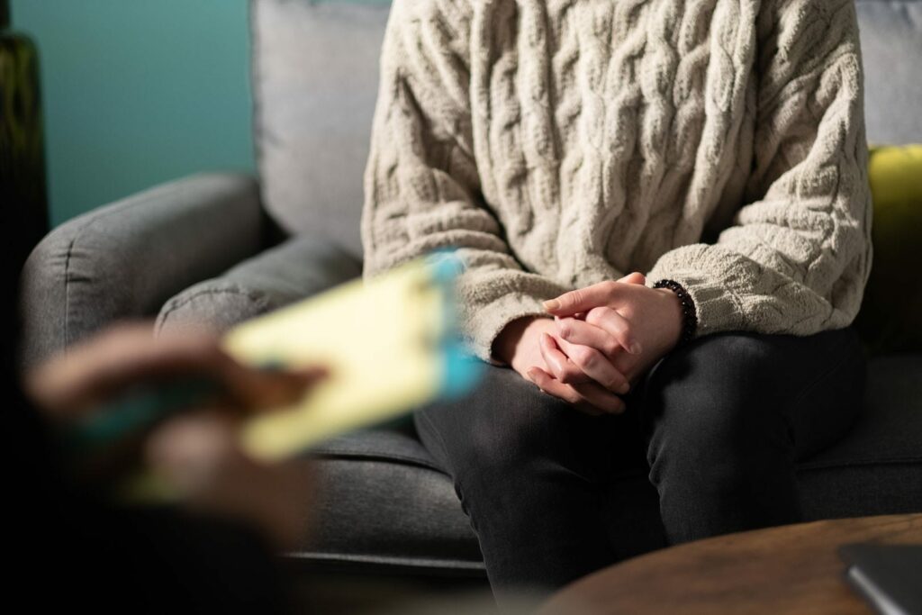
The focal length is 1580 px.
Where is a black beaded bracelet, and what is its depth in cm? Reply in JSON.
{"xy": [686, 308], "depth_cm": 160.9}
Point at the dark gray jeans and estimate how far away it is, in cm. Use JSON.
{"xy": [664, 431], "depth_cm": 152.5}
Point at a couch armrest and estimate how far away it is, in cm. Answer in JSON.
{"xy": [136, 257], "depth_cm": 182.2}
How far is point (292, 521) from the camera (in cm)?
75.1
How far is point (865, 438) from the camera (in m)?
1.74
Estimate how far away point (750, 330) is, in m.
1.63
